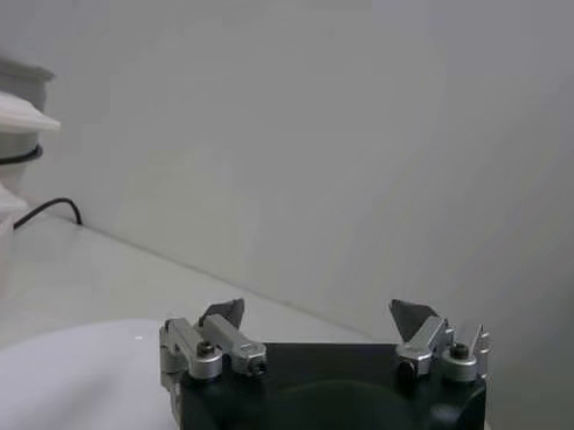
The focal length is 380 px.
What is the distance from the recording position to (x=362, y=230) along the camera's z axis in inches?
21.37

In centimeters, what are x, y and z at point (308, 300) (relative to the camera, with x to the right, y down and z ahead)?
(3.2, 12.9, 57.4)

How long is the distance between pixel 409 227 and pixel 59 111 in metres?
0.568

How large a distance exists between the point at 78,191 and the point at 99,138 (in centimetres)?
9.3

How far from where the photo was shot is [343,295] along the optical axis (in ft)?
1.847

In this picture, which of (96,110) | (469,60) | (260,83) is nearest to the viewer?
(469,60)

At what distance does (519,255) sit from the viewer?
50.6 cm

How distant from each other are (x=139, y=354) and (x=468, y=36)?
52.4 centimetres

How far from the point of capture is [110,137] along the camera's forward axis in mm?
601

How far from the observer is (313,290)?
57.0 centimetres

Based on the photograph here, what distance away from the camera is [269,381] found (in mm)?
141

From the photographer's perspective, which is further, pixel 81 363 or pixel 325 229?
pixel 325 229

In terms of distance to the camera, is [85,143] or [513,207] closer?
[513,207]

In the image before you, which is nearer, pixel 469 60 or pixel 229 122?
pixel 469 60

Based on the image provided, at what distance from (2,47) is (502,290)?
0.843m

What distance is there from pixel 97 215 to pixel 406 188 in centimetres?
47.9

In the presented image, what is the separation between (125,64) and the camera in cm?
58.5

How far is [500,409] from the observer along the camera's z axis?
545 mm

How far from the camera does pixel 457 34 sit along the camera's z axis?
482 mm

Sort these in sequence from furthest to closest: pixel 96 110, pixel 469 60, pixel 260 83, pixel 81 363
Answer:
pixel 96 110 > pixel 260 83 > pixel 469 60 > pixel 81 363

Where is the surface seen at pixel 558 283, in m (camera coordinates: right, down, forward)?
(0.369, 0.093, 0.502)

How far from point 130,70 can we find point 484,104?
0.508 metres

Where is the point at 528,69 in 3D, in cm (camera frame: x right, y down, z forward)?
(30.6, -18.4, 47.0)
